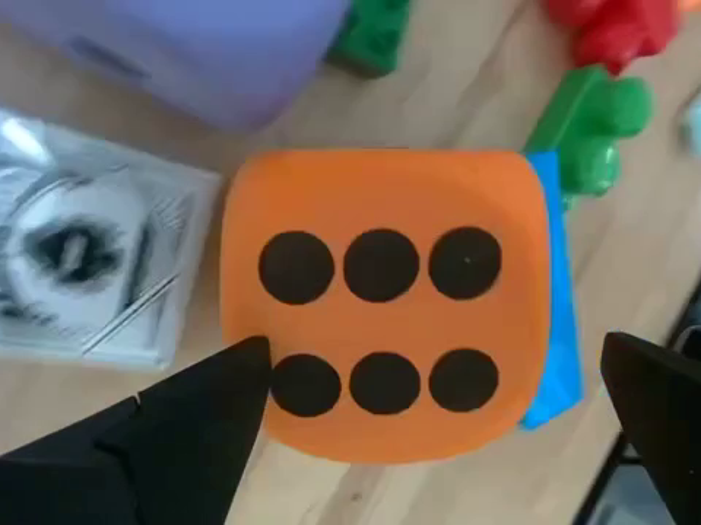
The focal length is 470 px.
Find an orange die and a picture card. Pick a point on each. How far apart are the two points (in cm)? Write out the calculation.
Orange die: pixel (386, 298), depth ≈ 10.8 cm
Picture card: pixel (50, 250), depth ≈ 13.3 cm
Difference in the image plane ≈ 9.6 cm
Depth difference = 13.3 − 10.8 = 2.5 cm
Total distance = √(difference in the image plane² + depth difference²) = √(9.6² + 2.5²) = 9.9 cm
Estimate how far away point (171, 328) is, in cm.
15.4
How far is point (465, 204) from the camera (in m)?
0.10
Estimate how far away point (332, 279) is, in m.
0.11
